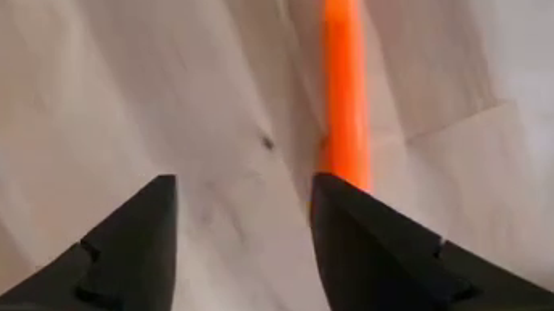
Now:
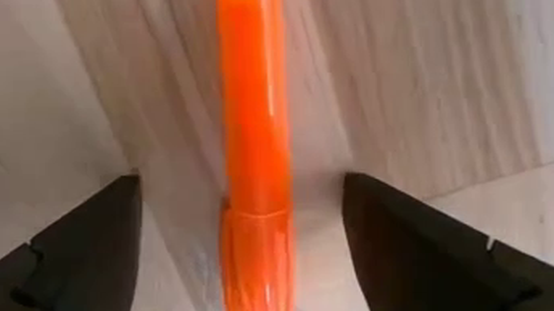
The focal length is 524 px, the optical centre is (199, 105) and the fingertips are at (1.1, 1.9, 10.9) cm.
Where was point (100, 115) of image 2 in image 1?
[255, 94]
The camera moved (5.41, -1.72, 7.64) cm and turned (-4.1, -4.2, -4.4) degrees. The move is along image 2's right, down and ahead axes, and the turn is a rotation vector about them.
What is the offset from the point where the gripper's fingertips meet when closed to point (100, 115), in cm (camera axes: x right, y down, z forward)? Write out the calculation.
Match in image 1: (255, 94)
Lens distortion: small
With the camera's turn undone = (255, 94) rotated by (4.1, 4.2, 4.4) degrees = (297, 62)
Parallax in x = 297 − 100 = 197 px
Pixels from centre = 297 − 199 = 98 px
Depth = (focal length × move right − pixels from centre × move ahead) / parallax = (524 × 5.41 − 98 × 7.64) / 197 = (2834.84 − 748.72) / 197 = 2086.12 / 197 = 10.6 cm
Right of the camera = (x − centre x) × depth / focal length = (100 − 199) × 10.6 / 524 = -2.0 cm
Down from the camera = (y − centre y) × depth / focal length = (115 − 105) × 10.6 / 524 = 0.2 cm
Offset = (right, down, depth) − fingertips = (-2.0, 0.2, 10.6) − (1.1, 1.9, 10.9) = (-3.1, -1.7, -0.3) cm
Would closing now pinch that exact spot? maybe
